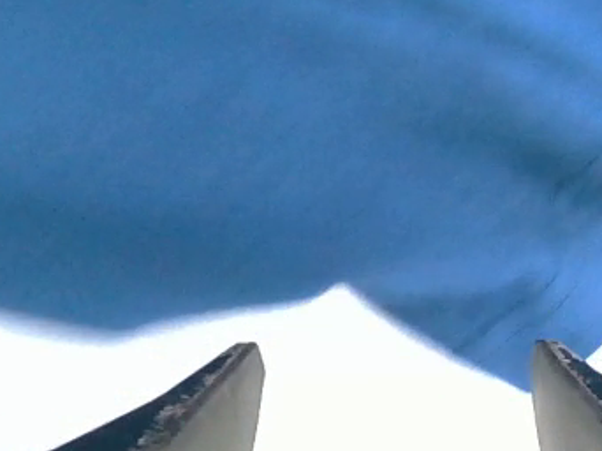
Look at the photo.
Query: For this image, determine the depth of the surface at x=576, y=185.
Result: 7.0 inches
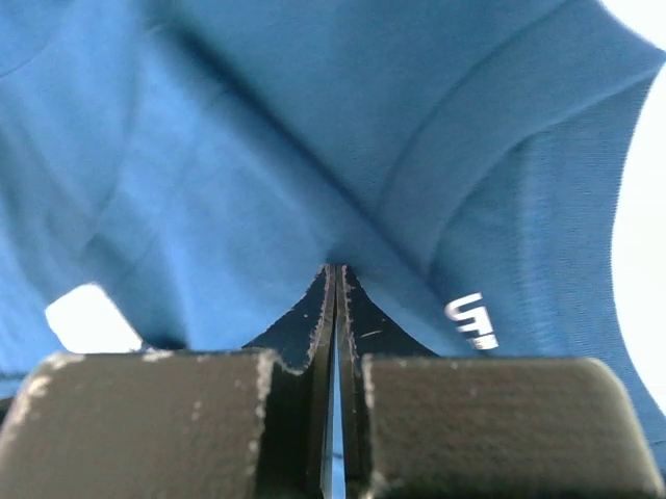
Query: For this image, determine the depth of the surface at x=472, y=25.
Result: 4.2 inches
